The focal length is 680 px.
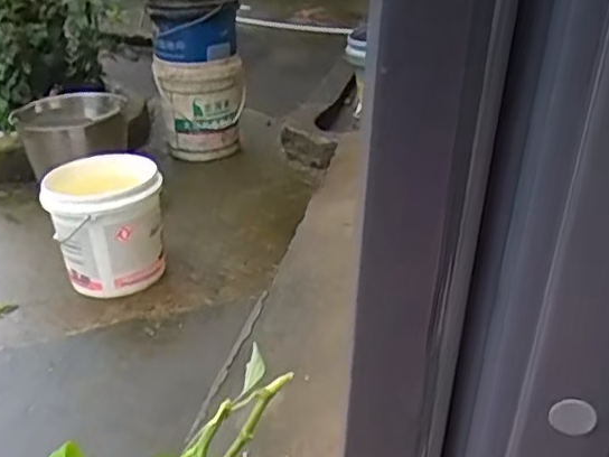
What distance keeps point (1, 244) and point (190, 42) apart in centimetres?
73.5

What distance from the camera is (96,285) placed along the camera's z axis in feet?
4.88

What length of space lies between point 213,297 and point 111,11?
1.03 metres

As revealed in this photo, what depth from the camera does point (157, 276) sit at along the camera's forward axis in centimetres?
154.0

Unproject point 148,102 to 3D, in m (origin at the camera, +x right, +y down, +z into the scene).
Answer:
(-0.527, -0.425, 2.310)

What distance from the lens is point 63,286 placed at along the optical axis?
1.56m

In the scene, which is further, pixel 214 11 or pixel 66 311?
pixel 214 11

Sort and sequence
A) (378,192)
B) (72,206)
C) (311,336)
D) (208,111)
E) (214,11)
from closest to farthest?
(378,192), (311,336), (72,206), (214,11), (208,111)

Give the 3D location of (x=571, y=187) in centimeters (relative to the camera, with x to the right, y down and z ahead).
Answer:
(15.7, -2.4, 40.3)

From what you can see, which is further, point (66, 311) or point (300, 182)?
point (300, 182)

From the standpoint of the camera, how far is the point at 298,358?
1.16 m

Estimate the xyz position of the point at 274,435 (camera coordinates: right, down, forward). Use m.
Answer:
(-0.042, 0.295, 0.977)

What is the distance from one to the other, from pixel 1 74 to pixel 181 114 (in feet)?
1.70

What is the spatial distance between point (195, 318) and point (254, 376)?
0.84m

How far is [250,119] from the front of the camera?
7.428 feet

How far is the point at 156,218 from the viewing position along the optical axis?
5.003ft

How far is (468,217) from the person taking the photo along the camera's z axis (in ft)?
1.31

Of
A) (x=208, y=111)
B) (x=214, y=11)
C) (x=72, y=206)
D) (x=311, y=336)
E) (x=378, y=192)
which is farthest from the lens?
(x=208, y=111)

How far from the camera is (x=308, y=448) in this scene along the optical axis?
96.7 centimetres

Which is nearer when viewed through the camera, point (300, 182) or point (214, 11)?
point (214, 11)

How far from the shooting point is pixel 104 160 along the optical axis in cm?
150.8

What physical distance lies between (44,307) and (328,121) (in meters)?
1.20

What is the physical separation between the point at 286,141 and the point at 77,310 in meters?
0.93
